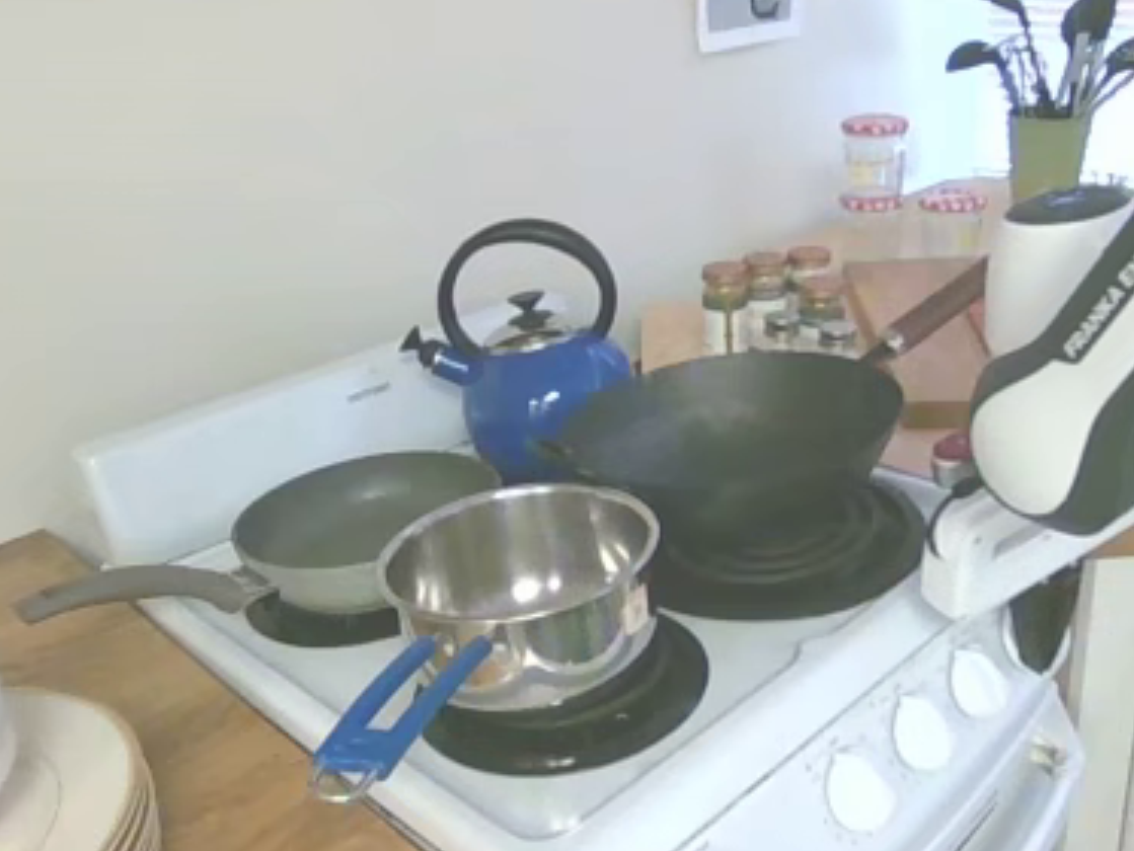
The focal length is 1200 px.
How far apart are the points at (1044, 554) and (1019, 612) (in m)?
0.071
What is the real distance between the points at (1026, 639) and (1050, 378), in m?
0.327
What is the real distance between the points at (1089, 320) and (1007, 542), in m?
0.241
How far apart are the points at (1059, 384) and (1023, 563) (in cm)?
22.8
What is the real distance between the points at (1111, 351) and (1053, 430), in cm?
5.1
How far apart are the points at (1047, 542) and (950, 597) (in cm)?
7.9
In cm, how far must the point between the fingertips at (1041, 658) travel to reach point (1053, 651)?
1.5
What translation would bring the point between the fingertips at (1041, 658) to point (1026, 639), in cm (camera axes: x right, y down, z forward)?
-1.5, -1.5, -1.2
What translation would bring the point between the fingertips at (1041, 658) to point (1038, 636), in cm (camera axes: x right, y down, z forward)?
-1.2, -2.1, -3.0
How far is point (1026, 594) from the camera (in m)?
0.801
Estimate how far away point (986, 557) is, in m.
0.738
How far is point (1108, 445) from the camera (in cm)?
55.7
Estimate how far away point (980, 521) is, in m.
0.723
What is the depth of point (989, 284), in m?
0.702
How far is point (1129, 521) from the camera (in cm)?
80.3
